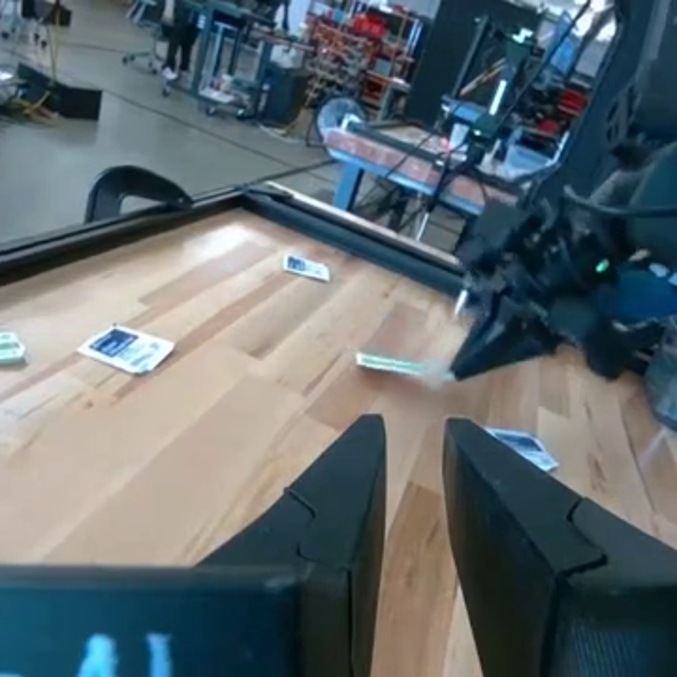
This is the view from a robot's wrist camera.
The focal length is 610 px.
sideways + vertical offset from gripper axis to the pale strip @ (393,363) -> 0.009m right; 0.142m down
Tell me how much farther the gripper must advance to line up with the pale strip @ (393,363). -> Approx. 0.399m
